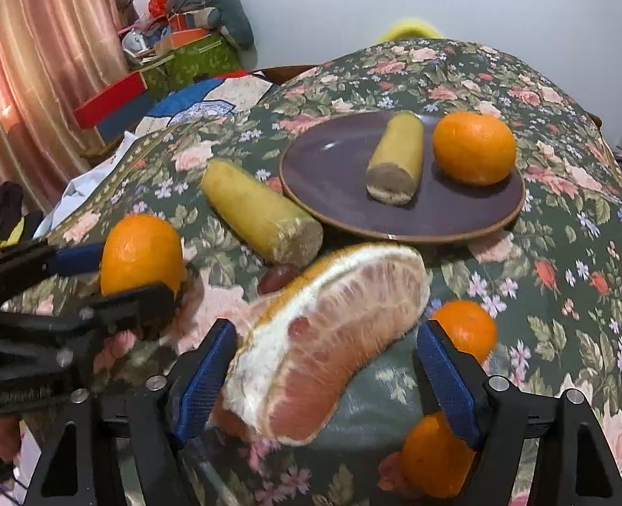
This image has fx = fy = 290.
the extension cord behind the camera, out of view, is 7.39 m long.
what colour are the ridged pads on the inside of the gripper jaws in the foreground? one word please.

blue

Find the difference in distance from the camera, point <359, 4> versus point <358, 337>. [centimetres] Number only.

85.4

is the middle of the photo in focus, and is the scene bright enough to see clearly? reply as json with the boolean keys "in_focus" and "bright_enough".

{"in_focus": true, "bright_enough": true}

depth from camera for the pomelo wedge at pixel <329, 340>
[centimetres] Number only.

11.3

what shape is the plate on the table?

the plate is round.

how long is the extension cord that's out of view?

the extension cord is 7.39 m long.

